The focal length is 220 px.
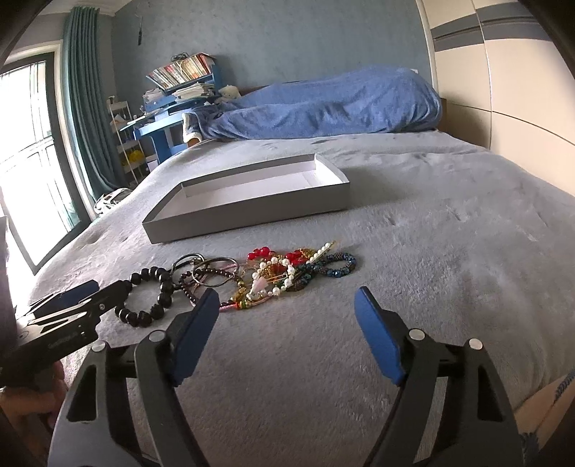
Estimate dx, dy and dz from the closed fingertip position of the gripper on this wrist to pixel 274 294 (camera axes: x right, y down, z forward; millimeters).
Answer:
(-10, 10, 44)

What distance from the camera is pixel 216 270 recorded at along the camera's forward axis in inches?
8.38

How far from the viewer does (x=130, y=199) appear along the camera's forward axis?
504mm

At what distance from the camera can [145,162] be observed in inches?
75.04

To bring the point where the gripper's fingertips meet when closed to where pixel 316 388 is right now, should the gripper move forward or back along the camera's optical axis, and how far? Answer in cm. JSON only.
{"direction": "back", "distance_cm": 2.3}

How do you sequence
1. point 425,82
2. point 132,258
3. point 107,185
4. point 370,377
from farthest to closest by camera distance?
1. point 107,185
2. point 425,82
3. point 132,258
4. point 370,377

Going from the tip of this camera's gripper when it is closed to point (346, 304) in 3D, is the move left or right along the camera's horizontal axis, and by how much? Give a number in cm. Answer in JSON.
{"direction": "right", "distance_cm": 4.6}

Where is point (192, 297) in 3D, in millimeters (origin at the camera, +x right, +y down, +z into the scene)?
(-83, 55, 183)

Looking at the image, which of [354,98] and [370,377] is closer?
[370,377]

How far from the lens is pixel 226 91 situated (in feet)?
4.897

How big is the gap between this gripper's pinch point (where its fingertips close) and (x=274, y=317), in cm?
3.8

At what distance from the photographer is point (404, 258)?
0.614ft

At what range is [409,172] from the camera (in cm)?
37.6

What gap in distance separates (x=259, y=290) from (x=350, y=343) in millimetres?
84

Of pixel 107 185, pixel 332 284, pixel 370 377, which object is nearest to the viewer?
pixel 370 377

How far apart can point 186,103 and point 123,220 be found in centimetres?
127.7

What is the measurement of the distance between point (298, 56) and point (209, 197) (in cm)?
170.2

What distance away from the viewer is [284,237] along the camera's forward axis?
0.252m

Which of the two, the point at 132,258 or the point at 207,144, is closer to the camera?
the point at 132,258

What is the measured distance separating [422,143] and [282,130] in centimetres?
66.3

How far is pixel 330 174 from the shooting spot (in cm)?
36.1

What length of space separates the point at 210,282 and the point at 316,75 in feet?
6.108

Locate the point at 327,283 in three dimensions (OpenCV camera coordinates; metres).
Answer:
(0.036, 0.040, 0.180)

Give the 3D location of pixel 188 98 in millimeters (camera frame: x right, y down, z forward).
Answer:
(-644, -919, 1168)

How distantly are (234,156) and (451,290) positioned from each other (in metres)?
0.736

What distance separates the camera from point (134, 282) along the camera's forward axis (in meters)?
0.211

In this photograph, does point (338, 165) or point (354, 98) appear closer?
point (338, 165)
